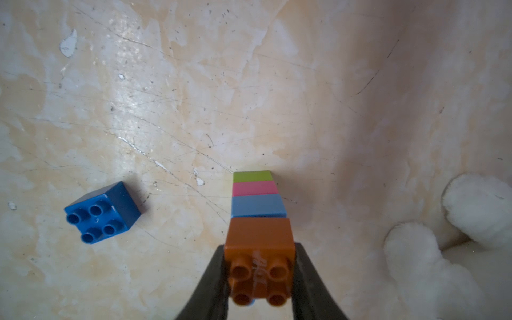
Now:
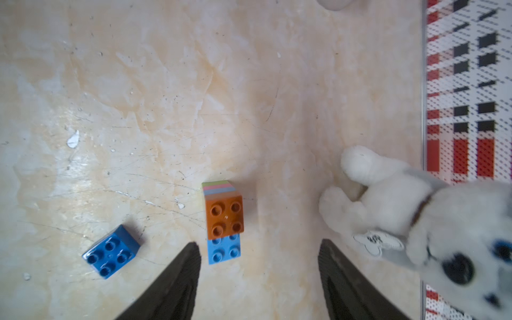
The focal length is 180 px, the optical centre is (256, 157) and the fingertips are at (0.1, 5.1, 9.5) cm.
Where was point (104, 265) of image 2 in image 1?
[89, 229]
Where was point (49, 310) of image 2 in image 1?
[36, 248]
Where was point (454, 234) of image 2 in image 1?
out of view
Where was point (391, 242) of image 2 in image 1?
out of view
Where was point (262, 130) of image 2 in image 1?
[345, 107]
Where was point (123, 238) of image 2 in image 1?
[120, 200]
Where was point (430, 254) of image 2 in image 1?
out of view
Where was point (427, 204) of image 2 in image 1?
out of view
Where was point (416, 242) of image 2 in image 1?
out of view
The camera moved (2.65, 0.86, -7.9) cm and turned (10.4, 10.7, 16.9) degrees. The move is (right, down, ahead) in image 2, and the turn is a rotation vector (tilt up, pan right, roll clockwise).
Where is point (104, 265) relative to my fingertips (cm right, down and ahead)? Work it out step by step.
Same point in image 1: (89, 229)
Lens distortion: small
With the camera's turn undone = (89, 229) rotated by (-10.4, -10.7, -16.9) degrees = (27, 367)
Parallax in y = 367 - 265 = 102 px
Pixels from centre = 367 - 157 = 210 px
Depth = (focal length × move down - pixels from centre × move ahead) / parallax = (180 × 0.86 - 210 × (-7.9)) / 102 = (154.8 - (-1659)) / 102 = 1813.8 / 102 = 17.8 cm
Right of the camera ≈ -15.1 cm
Down from the camera ≈ 10.0 cm
Offset = (right, down, depth) - fingertips = (-15.1, 10.0, 17.8) - (0.1, 5.1, 9.5) = (-15.2, 4.9, 8.3) cm
Between the fingers? no
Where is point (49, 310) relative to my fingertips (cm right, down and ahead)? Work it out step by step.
Same point in image 1: (36, 248)
Lens distortion: small
With the camera's turn undone = (36, 248) rotated by (-10.4, -10.7, -16.9) degrees = (-70, 443)
Parallax in y = 443 - 310 = 133 px
Pixels from centre = 443 - 157 = 286 px
Depth = (focal length × move down - pixels from centre × move ahead) / parallax = (180 × 0.86 - 286 × (-7.9)) / 133 = (154.8 - (-2259.4)) / 133 = 2414.2 / 133 = 18.2 cm
Right of the camera ≈ -21.0 cm
Down from the camera ≈ 14.5 cm
Offset = (right, down, depth) - fingertips = (-21.0, 14.5, 18.2) - (0.1, 5.1, 9.5) = (-21.1, 9.4, 8.7) cm
Between the fingers? no
